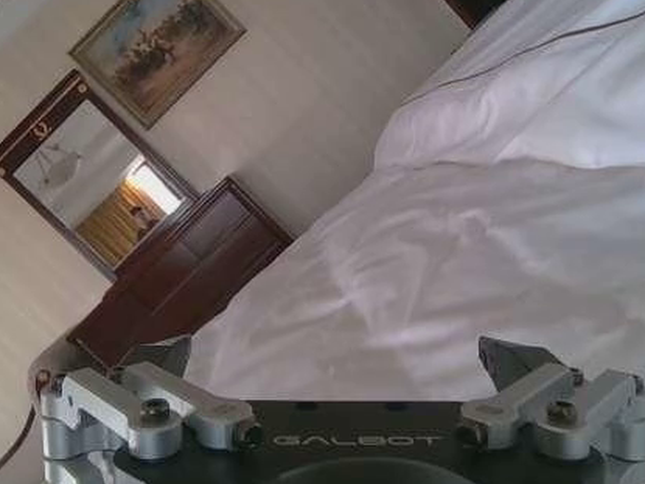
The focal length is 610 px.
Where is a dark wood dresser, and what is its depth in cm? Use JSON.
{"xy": [181, 277], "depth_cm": 309.7}
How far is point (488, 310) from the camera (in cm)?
50.7
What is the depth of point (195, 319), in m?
3.12
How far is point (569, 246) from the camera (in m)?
0.49
